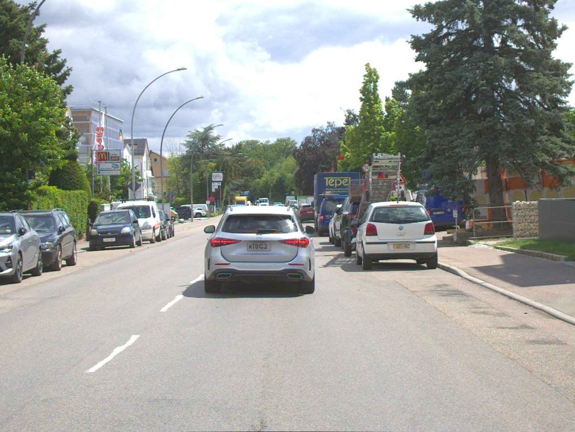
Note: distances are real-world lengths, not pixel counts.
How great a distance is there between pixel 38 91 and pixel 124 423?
35.1m

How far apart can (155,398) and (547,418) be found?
3.10m

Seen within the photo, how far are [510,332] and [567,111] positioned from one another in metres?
29.2

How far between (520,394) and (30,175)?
34.6 m

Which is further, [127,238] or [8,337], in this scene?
[127,238]

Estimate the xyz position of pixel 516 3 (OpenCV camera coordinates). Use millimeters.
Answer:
(7592, -7015, 40948)

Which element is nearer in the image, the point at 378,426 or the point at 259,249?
the point at 378,426

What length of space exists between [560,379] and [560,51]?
33.2 metres

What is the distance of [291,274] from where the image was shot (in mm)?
18952

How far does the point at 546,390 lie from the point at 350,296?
10.0 m

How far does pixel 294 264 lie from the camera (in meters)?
19.0

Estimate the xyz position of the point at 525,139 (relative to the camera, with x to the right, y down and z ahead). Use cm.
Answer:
(775, -248, 4020)

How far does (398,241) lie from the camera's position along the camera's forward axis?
26.5m

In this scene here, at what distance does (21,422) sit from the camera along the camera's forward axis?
8.76 m

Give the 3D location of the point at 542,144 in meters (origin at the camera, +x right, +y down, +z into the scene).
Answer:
(9.15, -2.56, 44.28)

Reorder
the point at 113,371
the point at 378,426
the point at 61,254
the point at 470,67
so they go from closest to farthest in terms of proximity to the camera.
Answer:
the point at 378,426
the point at 113,371
the point at 61,254
the point at 470,67

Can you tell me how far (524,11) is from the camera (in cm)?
4104

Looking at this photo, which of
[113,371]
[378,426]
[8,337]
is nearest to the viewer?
[378,426]

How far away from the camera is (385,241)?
87.2 feet

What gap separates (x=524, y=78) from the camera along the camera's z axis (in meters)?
40.3

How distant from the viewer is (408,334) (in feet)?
47.1

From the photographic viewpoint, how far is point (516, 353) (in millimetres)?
12533

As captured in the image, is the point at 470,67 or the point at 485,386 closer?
the point at 485,386
